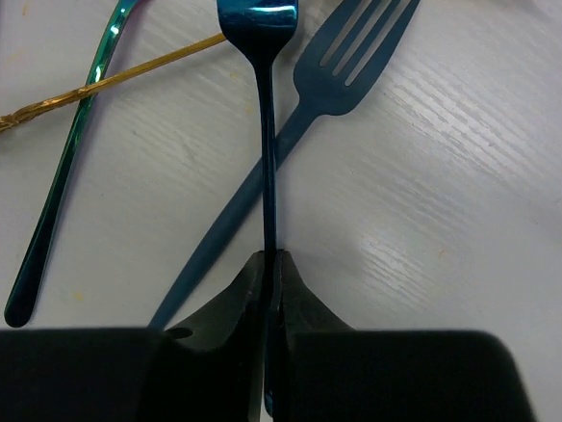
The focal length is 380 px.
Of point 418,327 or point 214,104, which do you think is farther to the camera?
point 418,327

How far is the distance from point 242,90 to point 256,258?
0.197ft

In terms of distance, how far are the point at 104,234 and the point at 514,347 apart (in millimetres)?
182

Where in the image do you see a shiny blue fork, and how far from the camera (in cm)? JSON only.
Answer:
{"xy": [257, 1], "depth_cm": 10.7}

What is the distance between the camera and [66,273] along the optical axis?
0.167 meters

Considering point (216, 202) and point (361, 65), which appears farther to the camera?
point (216, 202)

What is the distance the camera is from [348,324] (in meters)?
0.164

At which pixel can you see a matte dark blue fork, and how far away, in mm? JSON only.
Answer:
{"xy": [364, 46], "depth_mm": 119}

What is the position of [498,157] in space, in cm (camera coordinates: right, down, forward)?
(7.9, -1.9, 13.6)

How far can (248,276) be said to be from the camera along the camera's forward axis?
11.5 centimetres

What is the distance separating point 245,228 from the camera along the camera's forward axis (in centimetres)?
15.3

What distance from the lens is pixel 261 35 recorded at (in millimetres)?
111

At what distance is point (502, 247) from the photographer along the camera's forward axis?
0.482ft

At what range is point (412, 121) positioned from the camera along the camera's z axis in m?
0.134

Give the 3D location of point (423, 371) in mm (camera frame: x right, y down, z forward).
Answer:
(12, 13, 32)

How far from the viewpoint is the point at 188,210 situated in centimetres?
15.2

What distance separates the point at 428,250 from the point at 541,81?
0.232ft

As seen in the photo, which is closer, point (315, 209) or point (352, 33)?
point (352, 33)

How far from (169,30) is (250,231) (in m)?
0.078
